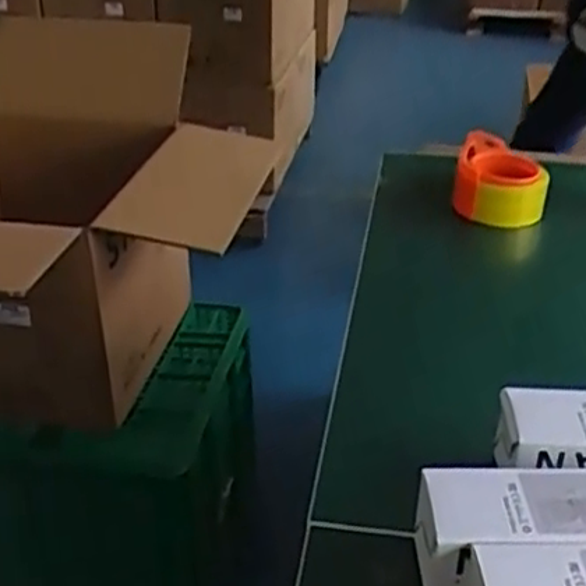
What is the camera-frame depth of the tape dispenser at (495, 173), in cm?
103.8
